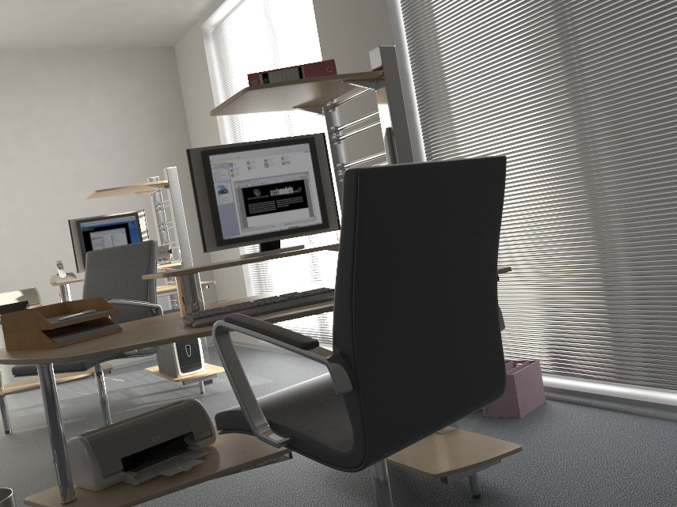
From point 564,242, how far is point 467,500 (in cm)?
133

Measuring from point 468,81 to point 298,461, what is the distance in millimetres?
1989

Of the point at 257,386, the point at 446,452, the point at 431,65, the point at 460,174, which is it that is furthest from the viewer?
the point at 257,386

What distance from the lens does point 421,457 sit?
2356 mm

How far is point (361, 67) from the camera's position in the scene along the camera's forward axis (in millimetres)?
4165

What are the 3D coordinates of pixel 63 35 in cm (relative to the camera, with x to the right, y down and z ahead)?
(-239, -190, 612)

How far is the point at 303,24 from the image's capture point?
190 inches

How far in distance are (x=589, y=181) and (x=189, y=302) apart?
1.73 meters

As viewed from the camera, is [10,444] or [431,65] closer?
[431,65]

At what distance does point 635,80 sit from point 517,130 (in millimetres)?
661

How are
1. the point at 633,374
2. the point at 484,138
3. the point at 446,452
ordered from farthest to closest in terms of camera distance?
the point at 484,138, the point at 633,374, the point at 446,452

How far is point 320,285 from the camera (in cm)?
276

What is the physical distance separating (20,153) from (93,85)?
0.92m

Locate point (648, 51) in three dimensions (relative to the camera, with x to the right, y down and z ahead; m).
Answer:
(1.17, -0.76, 2.62)

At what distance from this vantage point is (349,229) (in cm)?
132

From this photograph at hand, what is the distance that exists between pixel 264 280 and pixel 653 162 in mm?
3950

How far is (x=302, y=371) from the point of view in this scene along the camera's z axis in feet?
16.1

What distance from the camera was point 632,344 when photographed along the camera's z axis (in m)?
2.90

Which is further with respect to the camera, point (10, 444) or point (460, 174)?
point (10, 444)

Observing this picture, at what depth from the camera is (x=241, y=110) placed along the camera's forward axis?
8.98 ft

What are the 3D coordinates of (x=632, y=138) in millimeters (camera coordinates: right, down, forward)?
(1155, -455, 2735)

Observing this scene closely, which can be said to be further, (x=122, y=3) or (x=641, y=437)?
(x=122, y=3)

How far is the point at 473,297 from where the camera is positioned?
63.2 inches
